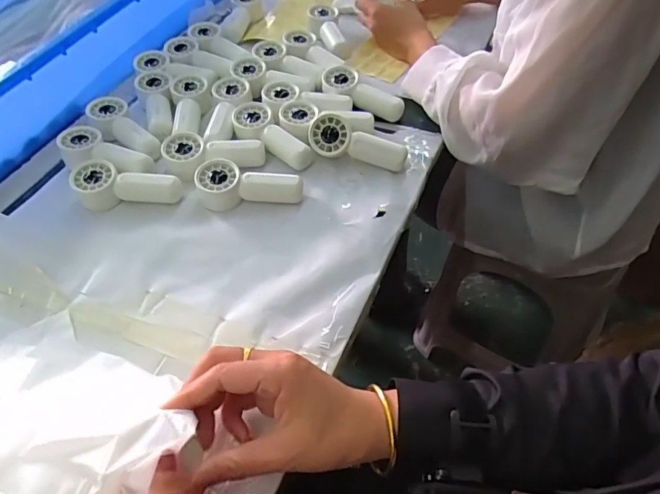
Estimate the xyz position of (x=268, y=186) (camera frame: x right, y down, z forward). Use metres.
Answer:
(-0.064, -0.063, 0.509)

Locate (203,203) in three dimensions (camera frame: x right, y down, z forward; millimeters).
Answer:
(-137, -47, 525)

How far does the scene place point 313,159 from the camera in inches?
21.82

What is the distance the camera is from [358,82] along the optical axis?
618 millimetres

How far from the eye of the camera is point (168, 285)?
46.1 cm

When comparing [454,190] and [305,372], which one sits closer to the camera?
[305,372]

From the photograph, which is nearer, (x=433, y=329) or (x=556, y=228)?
(x=556, y=228)

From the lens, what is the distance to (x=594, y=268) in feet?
2.392

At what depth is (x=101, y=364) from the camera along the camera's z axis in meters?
0.406

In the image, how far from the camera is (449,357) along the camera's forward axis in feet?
3.892

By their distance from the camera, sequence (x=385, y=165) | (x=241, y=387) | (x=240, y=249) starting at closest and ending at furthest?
1. (x=241, y=387)
2. (x=240, y=249)
3. (x=385, y=165)

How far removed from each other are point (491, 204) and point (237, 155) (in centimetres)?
39.9

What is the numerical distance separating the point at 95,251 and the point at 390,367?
831 mm

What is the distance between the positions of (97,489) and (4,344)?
0.201 meters

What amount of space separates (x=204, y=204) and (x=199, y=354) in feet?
0.586

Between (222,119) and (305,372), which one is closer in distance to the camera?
(305,372)

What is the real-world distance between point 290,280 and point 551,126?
0.310 meters

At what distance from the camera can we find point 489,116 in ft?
1.675

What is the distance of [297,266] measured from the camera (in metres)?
0.471

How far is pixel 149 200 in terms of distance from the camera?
52.4cm

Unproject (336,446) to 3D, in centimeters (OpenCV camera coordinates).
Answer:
(0.4, 13.3, 32.3)

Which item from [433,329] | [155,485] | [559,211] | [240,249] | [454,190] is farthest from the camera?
[433,329]

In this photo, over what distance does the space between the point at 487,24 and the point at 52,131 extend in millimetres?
631
